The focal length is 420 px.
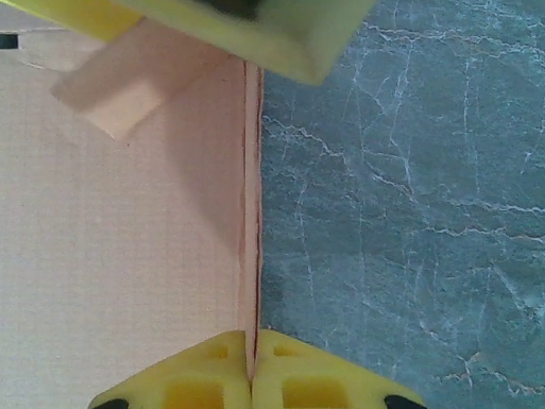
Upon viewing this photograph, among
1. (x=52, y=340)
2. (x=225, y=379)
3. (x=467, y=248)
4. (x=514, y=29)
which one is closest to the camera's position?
(x=225, y=379)

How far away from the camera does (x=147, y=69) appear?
0.409ft

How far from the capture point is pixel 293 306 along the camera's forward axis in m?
0.128

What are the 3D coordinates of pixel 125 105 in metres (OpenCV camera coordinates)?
(-0.045, -0.031, 0.125)

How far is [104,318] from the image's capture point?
0.388ft

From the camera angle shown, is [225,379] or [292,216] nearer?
[225,379]

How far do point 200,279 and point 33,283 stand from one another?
4.9 centimetres

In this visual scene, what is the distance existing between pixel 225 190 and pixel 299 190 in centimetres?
2.6

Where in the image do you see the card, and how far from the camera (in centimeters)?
(67,229), 12.1 centimeters

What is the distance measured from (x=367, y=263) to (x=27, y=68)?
0.126 meters

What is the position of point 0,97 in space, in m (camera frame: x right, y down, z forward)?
(-0.087, -0.034, 0.127)

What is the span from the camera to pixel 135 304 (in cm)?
11.9

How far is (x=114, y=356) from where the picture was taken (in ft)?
0.384

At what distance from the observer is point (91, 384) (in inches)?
4.56

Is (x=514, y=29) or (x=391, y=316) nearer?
(x=391, y=316)

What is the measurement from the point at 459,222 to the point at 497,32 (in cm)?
7.7

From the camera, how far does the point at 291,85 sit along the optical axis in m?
0.145

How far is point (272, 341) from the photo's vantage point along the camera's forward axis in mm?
84
